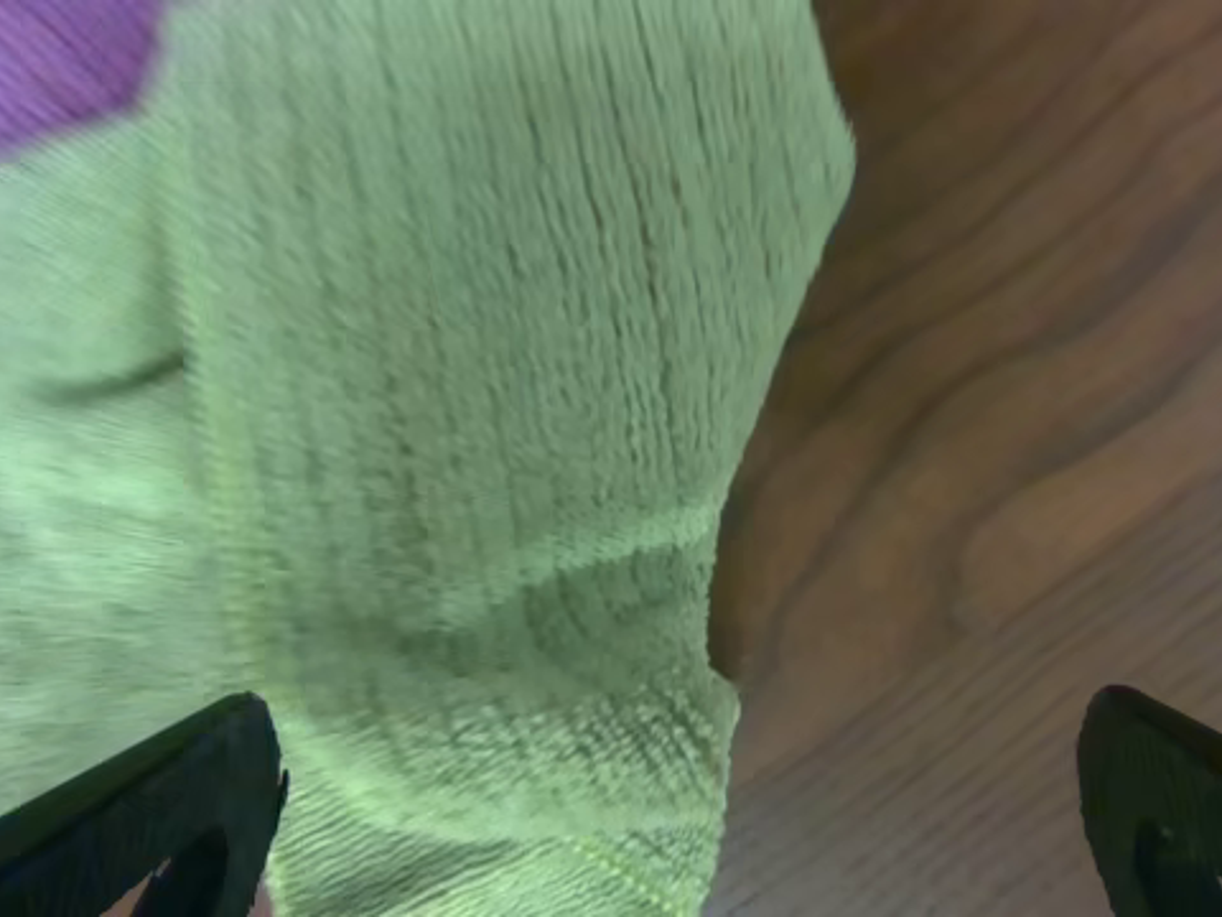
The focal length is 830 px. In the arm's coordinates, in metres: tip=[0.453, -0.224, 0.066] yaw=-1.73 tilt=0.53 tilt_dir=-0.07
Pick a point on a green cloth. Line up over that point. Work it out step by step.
Green cloth: pixel (319, 347)
Where the gripper would land: (677, 696)
Gap right in the picture ≈ -0.056 m
Gap up in the picture ≈ 0.055 m
Picture right, in the arm's axes = (cos(yaw), sin(yaw)) = (cos(-1.73), sin(-1.73)) = (-0.159, -0.987)
Picture up, in the arm's axes = (-sin(yaw), cos(yaw)) = (0.987, -0.159)
Move = gap right * picture right + gap up * picture up = -0.056 * (-0.159, -0.987) + 0.055 * (0.987, -0.159) = (0.063, 0.047) m
Target = tip + move = (0.453, -0.224) + (0.063, 0.047) = (0.516, -0.177) m
Length of the move = sqrt(0.063^2 + 0.047^2) = 0.079 m
Lined up already (within 0.02 m)? 0.079 >= 0.02, so no
